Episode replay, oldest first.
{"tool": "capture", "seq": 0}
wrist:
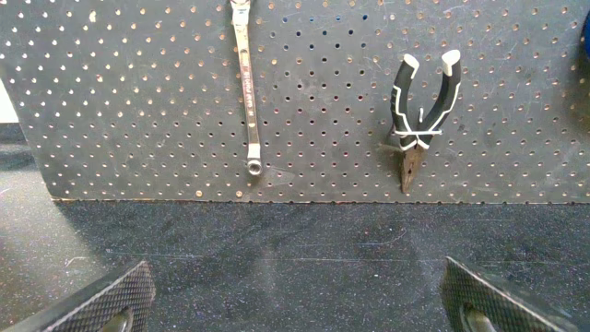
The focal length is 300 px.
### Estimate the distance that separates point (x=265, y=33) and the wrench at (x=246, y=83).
2.1 inches

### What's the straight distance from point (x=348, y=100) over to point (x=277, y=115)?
3.1 inches

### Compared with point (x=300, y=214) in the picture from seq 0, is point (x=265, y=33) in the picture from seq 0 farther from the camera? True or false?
false

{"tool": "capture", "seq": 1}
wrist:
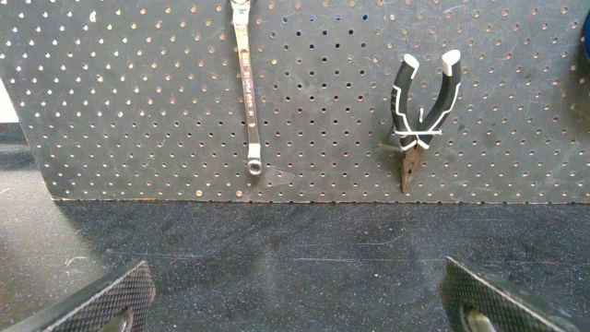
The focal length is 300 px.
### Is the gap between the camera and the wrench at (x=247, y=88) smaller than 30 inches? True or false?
true

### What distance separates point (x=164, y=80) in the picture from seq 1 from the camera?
12.9 inches

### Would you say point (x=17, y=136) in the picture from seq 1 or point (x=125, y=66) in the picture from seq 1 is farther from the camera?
point (x=17, y=136) in the picture from seq 1

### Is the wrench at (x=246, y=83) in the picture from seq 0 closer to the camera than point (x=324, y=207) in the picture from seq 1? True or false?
true

